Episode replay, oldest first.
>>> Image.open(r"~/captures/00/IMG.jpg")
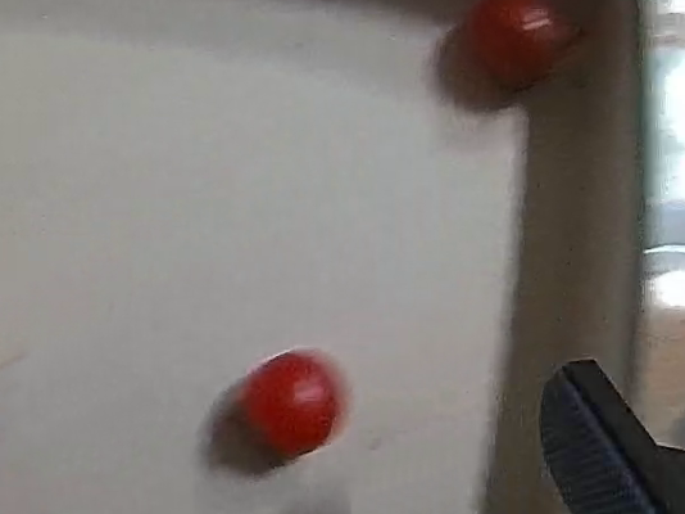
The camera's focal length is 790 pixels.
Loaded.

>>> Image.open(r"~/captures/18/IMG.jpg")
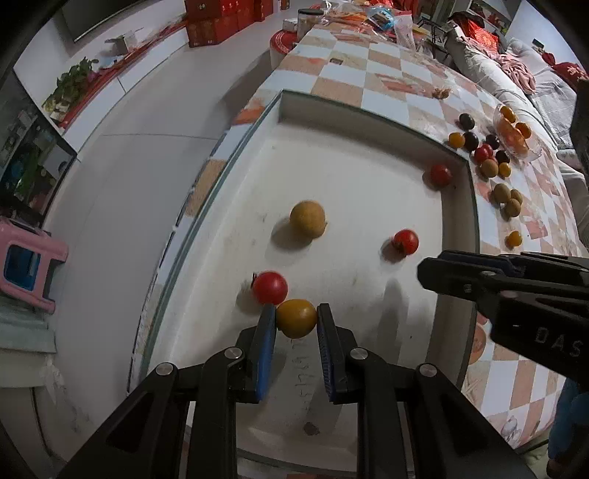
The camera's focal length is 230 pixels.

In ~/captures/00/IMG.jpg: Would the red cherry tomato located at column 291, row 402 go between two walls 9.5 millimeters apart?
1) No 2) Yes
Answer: 1
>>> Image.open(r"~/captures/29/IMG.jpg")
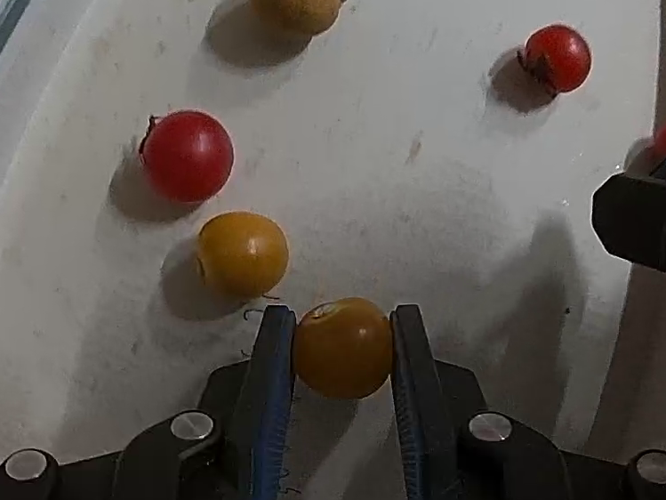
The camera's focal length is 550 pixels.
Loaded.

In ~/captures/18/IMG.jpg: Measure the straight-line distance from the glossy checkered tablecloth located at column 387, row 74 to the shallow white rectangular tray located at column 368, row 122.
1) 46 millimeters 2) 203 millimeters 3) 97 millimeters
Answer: 2
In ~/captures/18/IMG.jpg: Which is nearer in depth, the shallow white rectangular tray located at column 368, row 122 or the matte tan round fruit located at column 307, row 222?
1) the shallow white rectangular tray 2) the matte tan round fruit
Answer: 2
